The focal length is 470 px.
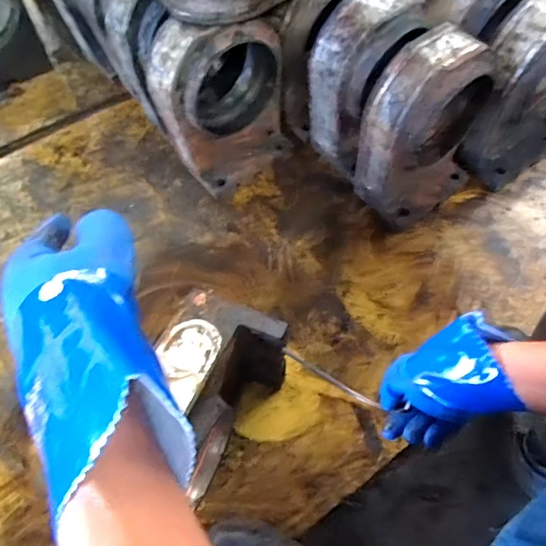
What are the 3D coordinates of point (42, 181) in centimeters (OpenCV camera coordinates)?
(-48.1, -18.9, 102.2)

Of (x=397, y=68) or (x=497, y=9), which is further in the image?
(x=497, y=9)

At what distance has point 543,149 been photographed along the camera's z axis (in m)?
1.017

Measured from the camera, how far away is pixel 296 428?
75.1 centimetres

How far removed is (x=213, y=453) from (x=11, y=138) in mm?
861

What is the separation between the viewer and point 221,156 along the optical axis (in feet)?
3.173

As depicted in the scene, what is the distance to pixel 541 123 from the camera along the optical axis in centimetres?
99.1

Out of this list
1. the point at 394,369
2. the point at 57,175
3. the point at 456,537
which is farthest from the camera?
the point at 57,175

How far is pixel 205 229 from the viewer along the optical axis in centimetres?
94.3

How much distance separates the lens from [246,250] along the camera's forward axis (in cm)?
91.7

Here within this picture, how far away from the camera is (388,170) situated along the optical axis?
0.822 metres

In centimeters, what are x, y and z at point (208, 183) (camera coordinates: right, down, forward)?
(-13.0, -17.9, 97.1)

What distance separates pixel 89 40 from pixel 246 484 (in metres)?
0.986

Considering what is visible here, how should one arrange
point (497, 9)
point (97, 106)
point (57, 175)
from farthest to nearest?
point (97, 106), point (57, 175), point (497, 9)

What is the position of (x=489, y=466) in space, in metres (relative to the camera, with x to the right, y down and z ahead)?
(0.341, 0.305, 0.716)

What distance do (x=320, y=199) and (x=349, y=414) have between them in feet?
1.378

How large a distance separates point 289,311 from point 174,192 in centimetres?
35.9

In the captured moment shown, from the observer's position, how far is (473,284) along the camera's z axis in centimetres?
87.3

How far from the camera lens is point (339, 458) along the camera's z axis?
72.8 cm

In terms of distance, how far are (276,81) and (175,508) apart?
0.810m

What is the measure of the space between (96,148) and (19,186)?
17.7 centimetres

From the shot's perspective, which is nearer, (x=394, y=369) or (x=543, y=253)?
(x=394, y=369)

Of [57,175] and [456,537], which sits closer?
[456,537]
